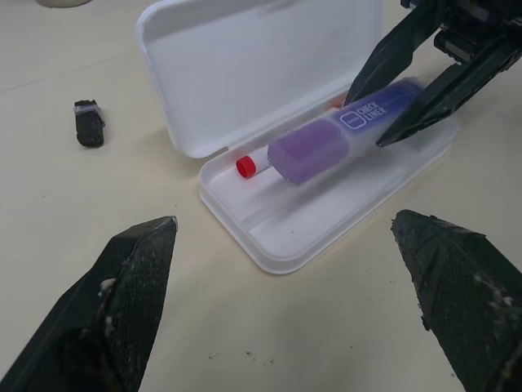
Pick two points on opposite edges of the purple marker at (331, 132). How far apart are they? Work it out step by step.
True span ≈ 2.6 cm
Edge pixels: (324, 115), (344, 160)
Apparent span = √((344 − 324)² + (160 − 115)²) = 49 px
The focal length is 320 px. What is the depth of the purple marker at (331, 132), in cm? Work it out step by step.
Distance from the camera = focal length × true span / apparent span = 320 × 2.6 / 49 = 17.0 cm
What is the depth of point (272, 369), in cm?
15.4
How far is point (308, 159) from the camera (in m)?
0.16
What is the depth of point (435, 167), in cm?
23.2
